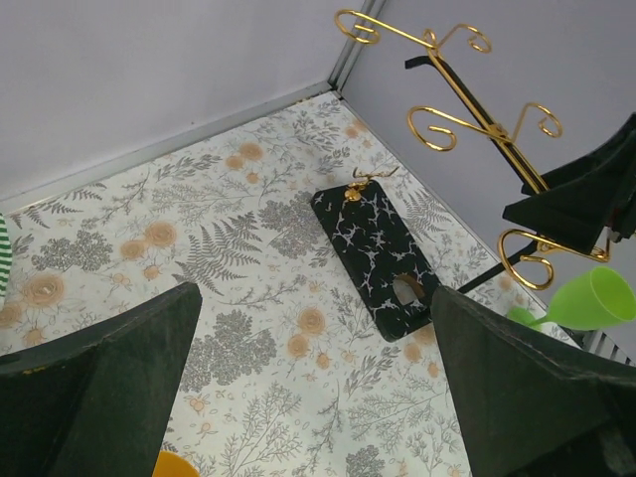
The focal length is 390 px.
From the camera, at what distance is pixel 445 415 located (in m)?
0.54

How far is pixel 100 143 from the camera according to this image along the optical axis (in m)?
0.53

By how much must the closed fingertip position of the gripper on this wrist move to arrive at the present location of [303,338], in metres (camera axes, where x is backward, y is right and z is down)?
(-0.373, -0.019, 0.109)

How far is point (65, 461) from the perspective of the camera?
0.246 ft

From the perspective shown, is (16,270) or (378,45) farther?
(378,45)

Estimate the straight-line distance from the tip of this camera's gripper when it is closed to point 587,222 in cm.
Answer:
28.7

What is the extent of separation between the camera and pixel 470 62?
0.66 meters

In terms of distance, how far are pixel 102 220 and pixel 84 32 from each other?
0.730 ft

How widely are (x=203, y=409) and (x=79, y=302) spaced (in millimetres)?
192

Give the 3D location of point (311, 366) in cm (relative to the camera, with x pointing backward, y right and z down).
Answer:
(-50.8, -1.2, 16.1)

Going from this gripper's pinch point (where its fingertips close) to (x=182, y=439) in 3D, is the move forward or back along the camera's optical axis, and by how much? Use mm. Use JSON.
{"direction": "forward", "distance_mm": 268}

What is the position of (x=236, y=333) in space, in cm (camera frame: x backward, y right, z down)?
(-49.4, -10.8, 11.5)

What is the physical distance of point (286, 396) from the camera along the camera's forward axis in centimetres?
47.8

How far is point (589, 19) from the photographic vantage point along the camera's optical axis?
20.88 inches

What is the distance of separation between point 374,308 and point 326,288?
7.5 centimetres

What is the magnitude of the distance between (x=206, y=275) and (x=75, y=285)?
0.15m

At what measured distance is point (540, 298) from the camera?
71.8cm

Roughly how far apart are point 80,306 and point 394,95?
666 mm

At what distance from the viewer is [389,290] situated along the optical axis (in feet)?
1.92

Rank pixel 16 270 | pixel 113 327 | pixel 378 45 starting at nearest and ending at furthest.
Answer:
1. pixel 113 327
2. pixel 16 270
3. pixel 378 45

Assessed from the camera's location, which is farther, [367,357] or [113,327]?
[367,357]

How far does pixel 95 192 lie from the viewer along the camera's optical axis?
0.52 m

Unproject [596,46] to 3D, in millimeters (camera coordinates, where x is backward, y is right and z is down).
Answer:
(-540, 391, -279)

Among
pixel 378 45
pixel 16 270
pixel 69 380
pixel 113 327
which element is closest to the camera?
pixel 69 380

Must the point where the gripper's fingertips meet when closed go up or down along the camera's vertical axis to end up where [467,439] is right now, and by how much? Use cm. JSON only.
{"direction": "down", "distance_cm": 4.0}

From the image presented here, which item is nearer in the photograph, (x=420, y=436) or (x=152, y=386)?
(x=152, y=386)

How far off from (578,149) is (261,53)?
20.97 inches
